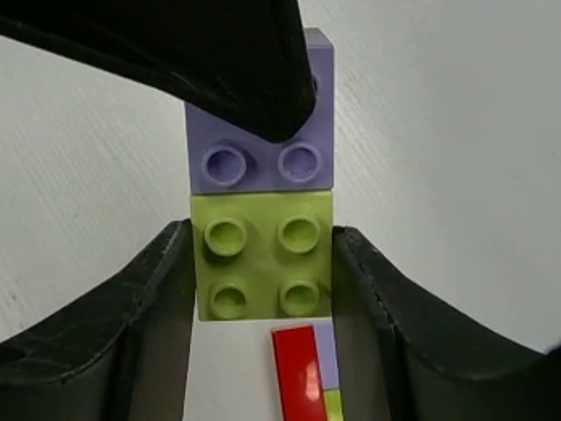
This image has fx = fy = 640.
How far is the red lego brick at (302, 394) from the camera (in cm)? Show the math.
Actual span: about 2.0 cm
Opposite edges: (282, 397), (323, 391)
Span in the image = sqrt((323 - 282)^2 + (397 - 391)^2) = 41 px
Depth = focal length * actual span / span in the image = 640 * 2.0 / 41 = 31.2 cm
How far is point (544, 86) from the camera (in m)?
0.383
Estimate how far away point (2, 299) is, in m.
0.340
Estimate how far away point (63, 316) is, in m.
0.092
